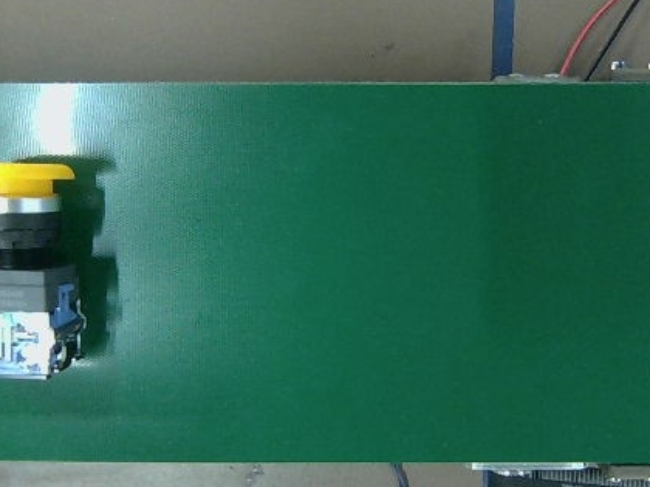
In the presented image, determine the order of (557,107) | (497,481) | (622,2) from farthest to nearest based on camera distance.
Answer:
(622,2), (497,481), (557,107)

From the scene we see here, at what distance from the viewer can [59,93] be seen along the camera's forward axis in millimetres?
294

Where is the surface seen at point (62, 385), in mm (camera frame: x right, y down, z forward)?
(-104, 57, 295)

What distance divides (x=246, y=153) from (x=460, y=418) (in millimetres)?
135

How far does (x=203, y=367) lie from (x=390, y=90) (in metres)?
0.133

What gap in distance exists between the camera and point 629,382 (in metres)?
0.278

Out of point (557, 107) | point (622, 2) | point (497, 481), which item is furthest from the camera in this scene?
point (622, 2)

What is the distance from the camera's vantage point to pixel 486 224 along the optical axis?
28.2 centimetres

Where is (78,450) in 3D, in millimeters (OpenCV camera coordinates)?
(-98, 82, 293)

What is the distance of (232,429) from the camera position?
0.289 metres

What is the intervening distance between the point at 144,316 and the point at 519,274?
0.150 meters

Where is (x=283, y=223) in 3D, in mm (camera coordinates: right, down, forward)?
(-16, -8, 288)

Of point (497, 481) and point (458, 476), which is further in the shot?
point (458, 476)

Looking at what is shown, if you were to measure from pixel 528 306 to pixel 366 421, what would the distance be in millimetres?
79

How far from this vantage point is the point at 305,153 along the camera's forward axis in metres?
0.287

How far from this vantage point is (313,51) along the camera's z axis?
1.163ft

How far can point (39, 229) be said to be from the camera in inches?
11.07

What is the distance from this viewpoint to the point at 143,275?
293mm

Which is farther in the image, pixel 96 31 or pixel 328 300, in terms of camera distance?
pixel 96 31

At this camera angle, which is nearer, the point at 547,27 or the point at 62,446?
the point at 62,446

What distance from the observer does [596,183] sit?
0.912 ft

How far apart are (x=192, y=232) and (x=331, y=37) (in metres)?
0.128

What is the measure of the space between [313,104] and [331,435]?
0.431ft
